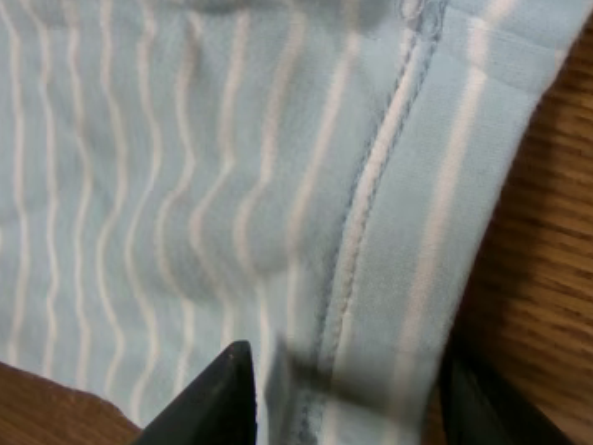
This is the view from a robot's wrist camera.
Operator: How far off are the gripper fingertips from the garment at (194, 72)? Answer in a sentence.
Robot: The Euclidean distance from the gripper fingertips to the garment at (194, 72) is 6 cm.
